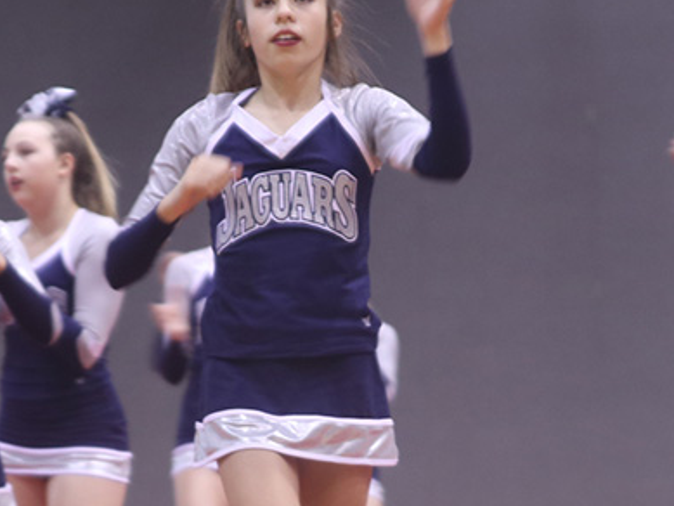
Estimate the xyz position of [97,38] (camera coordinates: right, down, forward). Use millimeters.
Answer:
(-1421, -1271, 20702)

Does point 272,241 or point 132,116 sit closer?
point 272,241

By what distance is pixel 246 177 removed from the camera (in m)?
6.74

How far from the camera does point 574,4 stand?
66.6ft

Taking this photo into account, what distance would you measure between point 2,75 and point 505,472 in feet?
12.6

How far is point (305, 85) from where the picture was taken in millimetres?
6976

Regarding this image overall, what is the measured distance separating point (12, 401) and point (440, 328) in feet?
35.8

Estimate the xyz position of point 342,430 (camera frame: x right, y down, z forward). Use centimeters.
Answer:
(1, 34, 663)

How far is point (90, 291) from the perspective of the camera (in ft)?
31.4

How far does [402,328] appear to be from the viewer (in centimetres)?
2037

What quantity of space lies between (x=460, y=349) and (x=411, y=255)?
2.02 ft

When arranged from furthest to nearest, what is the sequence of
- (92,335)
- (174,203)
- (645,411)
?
(645,411)
(92,335)
(174,203)

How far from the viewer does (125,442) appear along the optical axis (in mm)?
9682

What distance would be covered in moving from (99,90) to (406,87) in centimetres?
183

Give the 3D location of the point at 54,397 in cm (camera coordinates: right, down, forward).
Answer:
(-77, 39, 946)

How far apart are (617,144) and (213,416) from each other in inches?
541

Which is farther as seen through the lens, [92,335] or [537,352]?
[537,352]

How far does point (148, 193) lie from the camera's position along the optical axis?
707 centimetres

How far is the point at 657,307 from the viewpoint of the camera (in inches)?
792

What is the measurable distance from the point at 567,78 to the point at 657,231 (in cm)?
104

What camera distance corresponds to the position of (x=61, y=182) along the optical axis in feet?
32.4

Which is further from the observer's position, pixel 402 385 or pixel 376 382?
pixel 402 385

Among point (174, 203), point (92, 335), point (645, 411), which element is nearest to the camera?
point (174, 203)
